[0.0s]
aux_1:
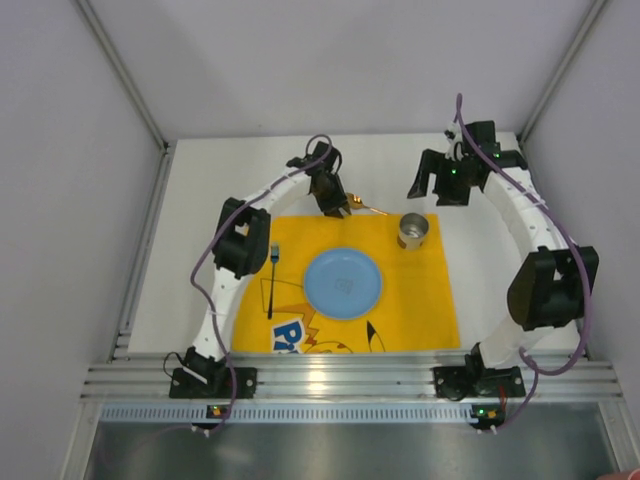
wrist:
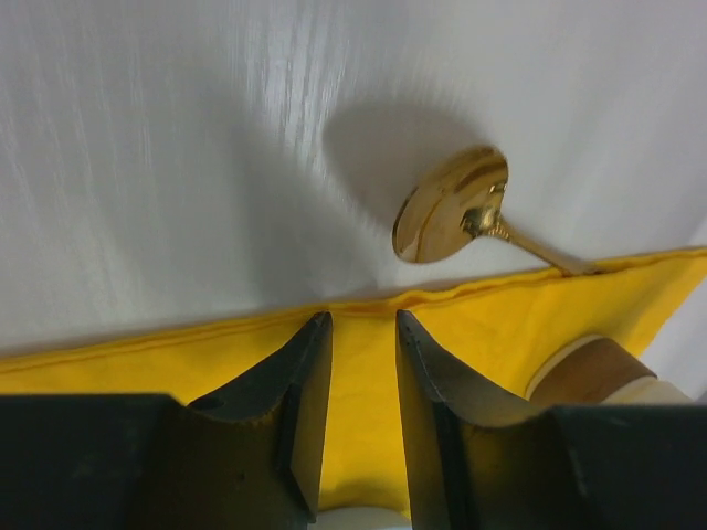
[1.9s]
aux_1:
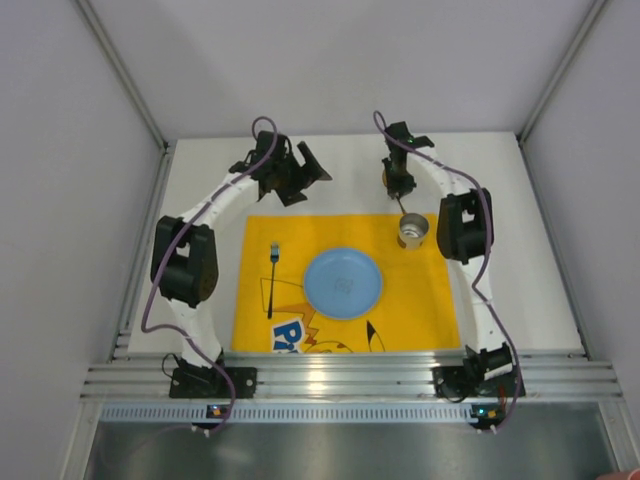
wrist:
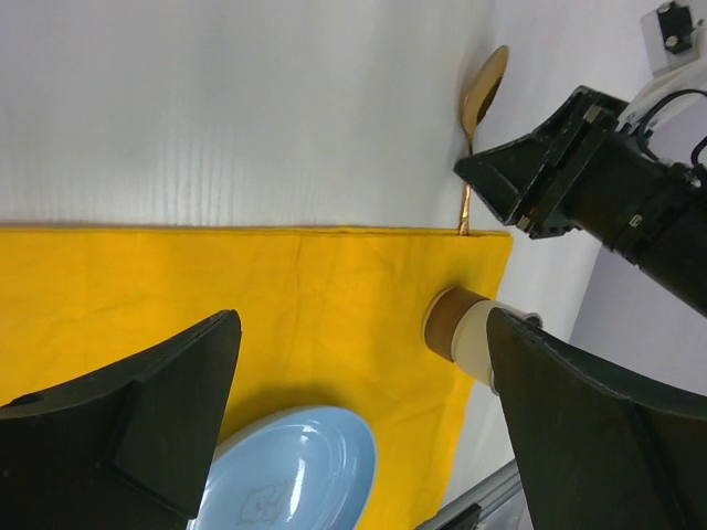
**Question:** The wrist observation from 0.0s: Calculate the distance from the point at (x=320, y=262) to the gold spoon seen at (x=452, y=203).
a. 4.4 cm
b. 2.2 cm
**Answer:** a

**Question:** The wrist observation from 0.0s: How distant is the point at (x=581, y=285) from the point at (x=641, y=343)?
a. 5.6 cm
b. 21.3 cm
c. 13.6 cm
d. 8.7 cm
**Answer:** c

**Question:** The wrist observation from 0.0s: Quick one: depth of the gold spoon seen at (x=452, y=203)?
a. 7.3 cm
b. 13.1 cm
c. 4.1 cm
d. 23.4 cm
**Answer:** b

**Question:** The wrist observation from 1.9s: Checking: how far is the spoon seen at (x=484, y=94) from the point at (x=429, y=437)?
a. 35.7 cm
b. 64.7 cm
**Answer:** a

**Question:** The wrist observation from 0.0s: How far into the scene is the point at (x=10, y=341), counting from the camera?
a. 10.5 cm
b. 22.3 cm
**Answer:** a

